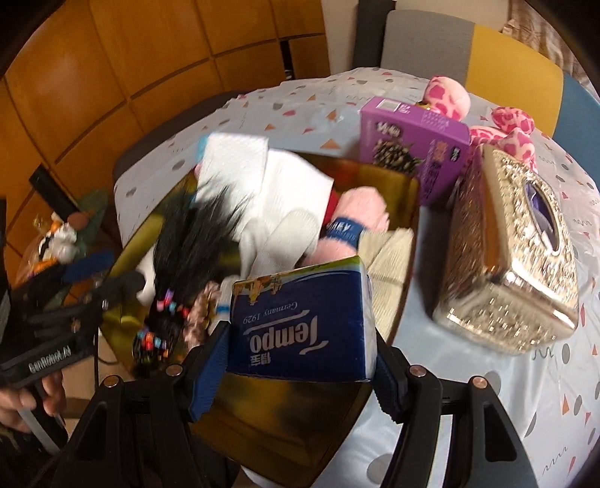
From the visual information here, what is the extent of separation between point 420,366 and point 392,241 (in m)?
0.110

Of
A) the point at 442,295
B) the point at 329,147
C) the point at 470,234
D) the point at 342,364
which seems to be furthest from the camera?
the point at 329,147

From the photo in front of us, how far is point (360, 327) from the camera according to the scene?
81 mm

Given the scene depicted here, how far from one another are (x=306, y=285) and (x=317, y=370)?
0.119ft

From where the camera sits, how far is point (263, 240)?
0.197 meters

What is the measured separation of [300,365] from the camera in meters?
0.085

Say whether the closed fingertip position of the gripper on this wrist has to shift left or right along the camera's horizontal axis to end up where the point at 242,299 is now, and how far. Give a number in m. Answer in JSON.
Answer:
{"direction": "left", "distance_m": 0.028}

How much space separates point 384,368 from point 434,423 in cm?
3.3

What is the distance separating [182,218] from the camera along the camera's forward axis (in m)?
0.177

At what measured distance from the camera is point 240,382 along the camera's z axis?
0.573 ft

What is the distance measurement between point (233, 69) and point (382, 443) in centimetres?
123.8

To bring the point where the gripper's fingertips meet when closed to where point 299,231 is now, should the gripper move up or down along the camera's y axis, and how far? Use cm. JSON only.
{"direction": "up", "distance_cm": 6.1}

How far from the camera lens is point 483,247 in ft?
0.373

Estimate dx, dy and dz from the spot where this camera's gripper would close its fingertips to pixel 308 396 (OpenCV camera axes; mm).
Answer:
(9, 71, 33)

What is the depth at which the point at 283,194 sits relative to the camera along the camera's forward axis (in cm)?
20.8

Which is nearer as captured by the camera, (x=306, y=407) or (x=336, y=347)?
(x=336, y=347)

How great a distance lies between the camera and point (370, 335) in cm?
8.5

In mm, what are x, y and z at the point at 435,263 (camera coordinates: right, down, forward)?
(143, 1, 205)

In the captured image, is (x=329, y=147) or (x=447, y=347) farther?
(x=329, y=147)

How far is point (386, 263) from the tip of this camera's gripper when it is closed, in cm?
8.2

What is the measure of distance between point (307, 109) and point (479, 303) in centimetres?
47.4

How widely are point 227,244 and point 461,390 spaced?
20.5 centimetres

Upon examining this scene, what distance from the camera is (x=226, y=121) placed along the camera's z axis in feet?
1.582

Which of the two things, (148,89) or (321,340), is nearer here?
(321,340)

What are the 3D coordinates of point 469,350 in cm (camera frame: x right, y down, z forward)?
(16.1, 8.1, 15.6)

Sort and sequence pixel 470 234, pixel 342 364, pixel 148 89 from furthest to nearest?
pixel 148 89, pixel 470 234, pixel 342 364

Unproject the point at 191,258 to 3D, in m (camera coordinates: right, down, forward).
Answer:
(-0.087, -0.003, 0.179)
